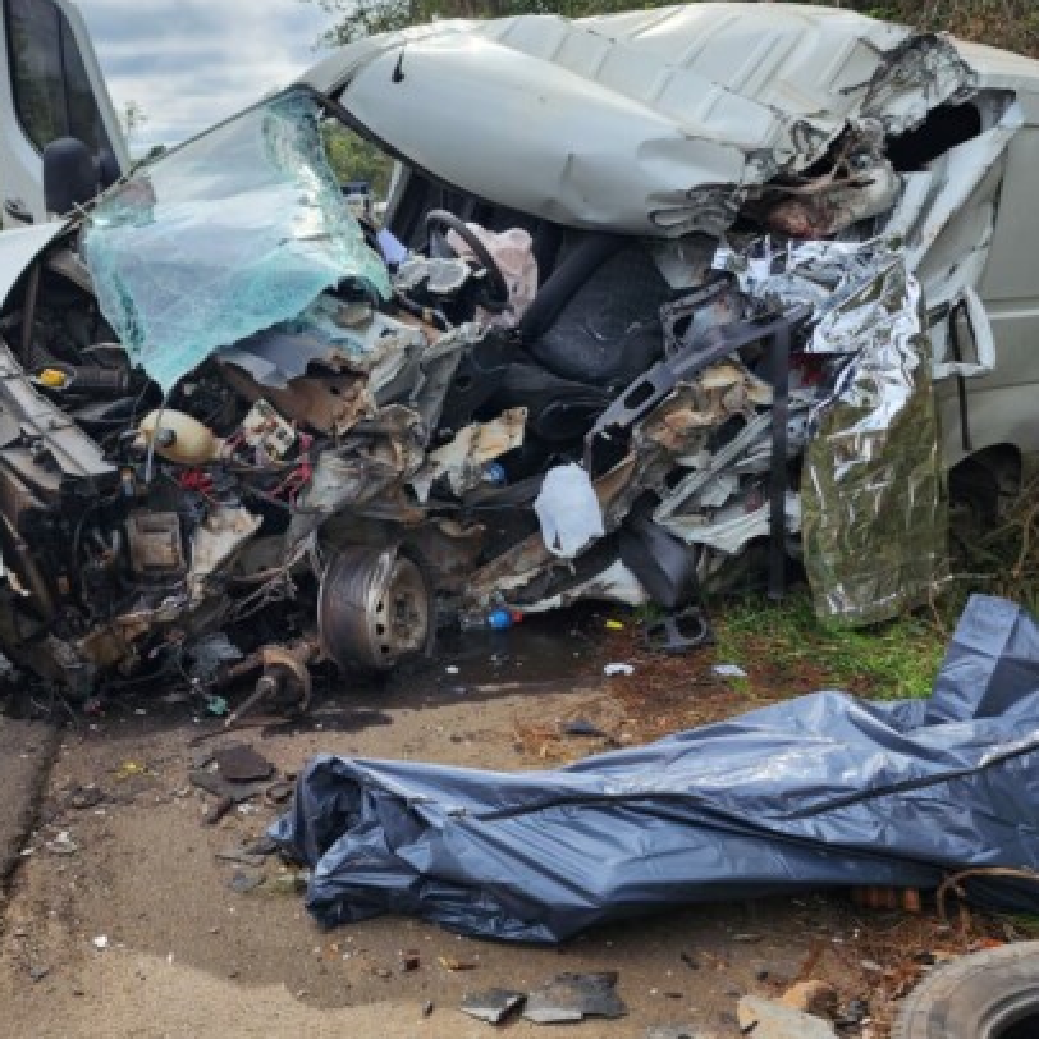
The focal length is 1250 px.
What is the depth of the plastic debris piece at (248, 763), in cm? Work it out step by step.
Endpoints: (215, 769), (277, 769)
Real size ≈ 18.0 cm
Size in the image = 277 - 215 = 62 px
Distance from the camera = focal length · real size / size in the image = 1250 · 18.0 / 62 = 362.9 cm
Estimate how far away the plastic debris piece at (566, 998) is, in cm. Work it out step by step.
Endpoints: (521, 1011), (623, 1001)
Real size ≈ 20.8 cm
Size in the image = √((623 - 521)² + (1011 - 1001)²) = 102 px
Distance from the camera = focal length · real size / size in the image = 1250 · 20.8 / 102 = 254.9 cm
